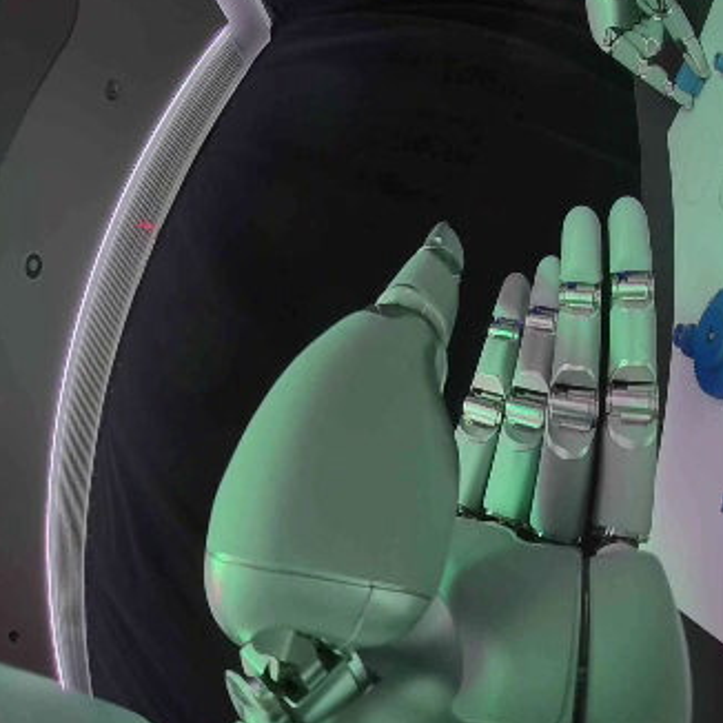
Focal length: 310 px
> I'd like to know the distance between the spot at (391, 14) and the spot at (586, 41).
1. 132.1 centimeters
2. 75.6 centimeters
2. 75.6 centimeters
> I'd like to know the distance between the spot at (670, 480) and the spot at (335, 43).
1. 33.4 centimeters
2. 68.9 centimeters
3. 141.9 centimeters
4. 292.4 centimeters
3. 141.9 centimeters
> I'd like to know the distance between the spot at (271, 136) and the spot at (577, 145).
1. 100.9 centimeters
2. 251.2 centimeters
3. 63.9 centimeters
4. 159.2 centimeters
1. 100.9 centimeters
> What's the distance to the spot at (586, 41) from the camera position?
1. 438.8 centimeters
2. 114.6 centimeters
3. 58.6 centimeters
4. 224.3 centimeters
3. 58.6 centimeters
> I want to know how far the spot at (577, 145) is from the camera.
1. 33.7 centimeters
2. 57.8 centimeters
2. 57.8 centimeters
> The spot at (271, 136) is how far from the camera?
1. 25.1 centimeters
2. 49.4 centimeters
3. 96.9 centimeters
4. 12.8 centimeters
3. 96.9 centimeters
